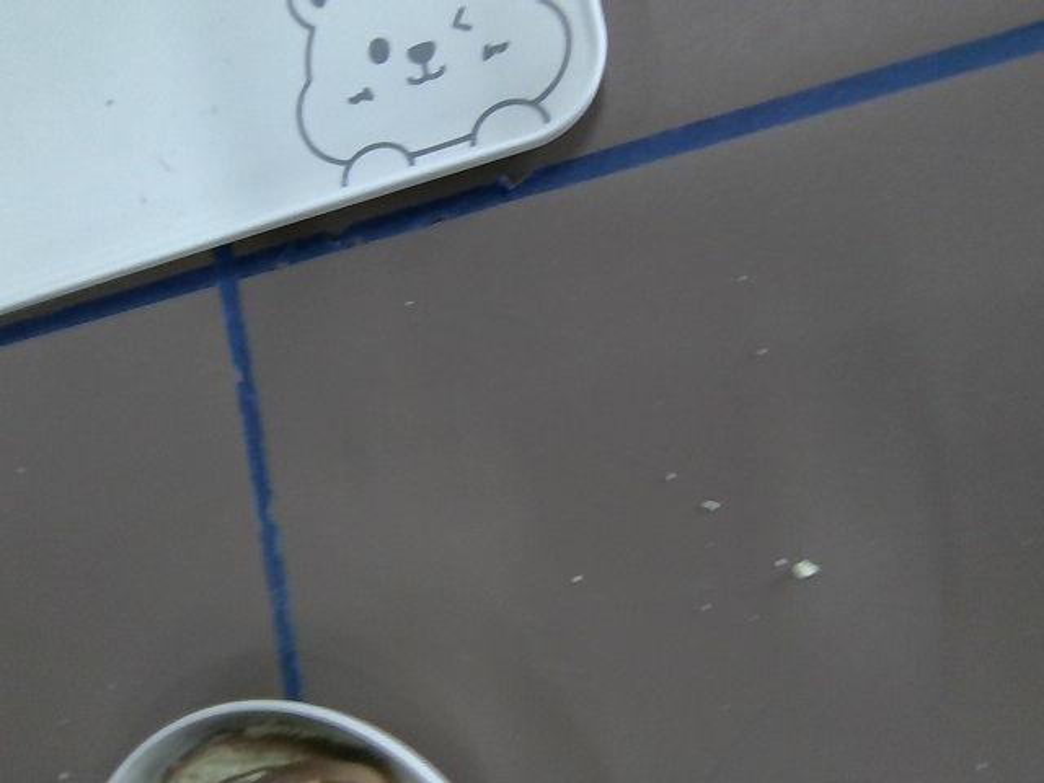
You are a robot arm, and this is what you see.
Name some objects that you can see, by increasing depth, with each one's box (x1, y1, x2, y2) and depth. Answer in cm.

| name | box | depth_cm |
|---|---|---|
| white crumb | [791, 560, 821, 581] | 26.9 |
| white bowl | [109, 700, 449, 783] | 29.6 |
| white tray | [0, 0, 607, 312] | 34.0 |

